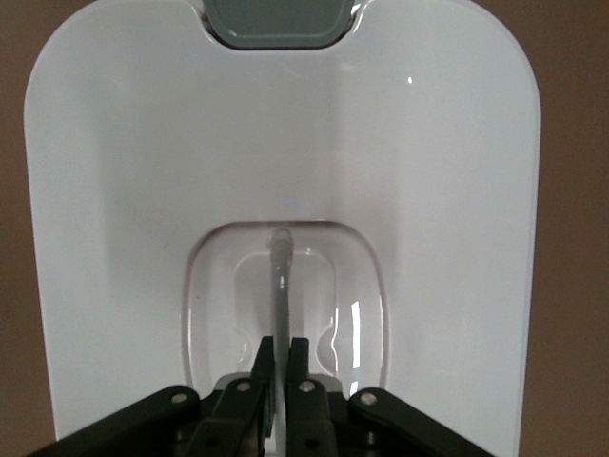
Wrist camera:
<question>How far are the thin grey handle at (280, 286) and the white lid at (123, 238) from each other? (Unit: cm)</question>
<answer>approx 7.6 centimetres</answer>
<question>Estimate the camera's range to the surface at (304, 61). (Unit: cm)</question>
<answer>The surface at (304, 61) sits about 15.3 centimetres away.</answer>
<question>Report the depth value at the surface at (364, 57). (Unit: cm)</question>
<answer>Approximately 15.3 centimetres.</answer>
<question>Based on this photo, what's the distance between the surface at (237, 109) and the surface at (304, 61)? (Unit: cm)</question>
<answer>My estimate is 3.5 centimetres.</answer>
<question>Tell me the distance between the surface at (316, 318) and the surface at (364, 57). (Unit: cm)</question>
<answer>Close to 11.7 centimetres.</answer>
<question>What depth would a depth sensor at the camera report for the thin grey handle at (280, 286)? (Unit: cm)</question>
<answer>Its depth is about 16.8 centimetres.</answer>
